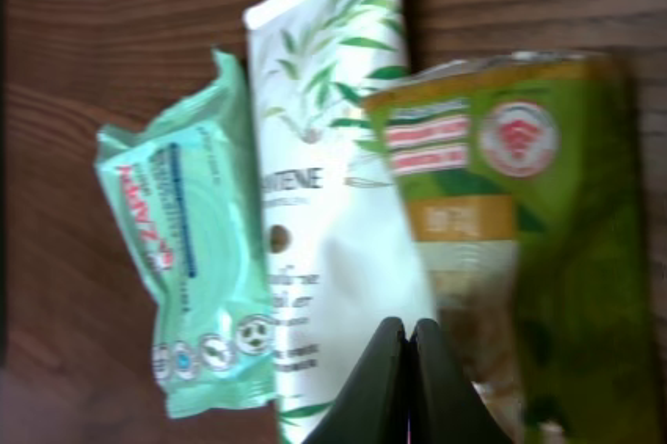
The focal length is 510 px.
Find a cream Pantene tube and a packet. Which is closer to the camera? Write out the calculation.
Cream Pantene tube: at (325, 29), depth ≈ 15.0 cm
Packet: at (176, 170), depth ≈ 18.5 cm
Depths: 15.0 < 18.5
Closer to the camera: cream Pantene tube
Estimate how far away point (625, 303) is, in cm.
12.0
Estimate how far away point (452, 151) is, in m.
0.102
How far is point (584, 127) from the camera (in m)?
0.101
